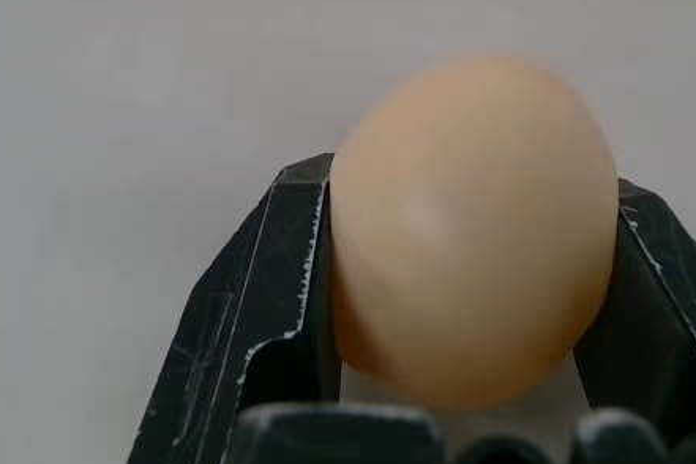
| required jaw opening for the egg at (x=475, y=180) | 0.033 m |
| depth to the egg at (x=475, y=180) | 0.068 m |
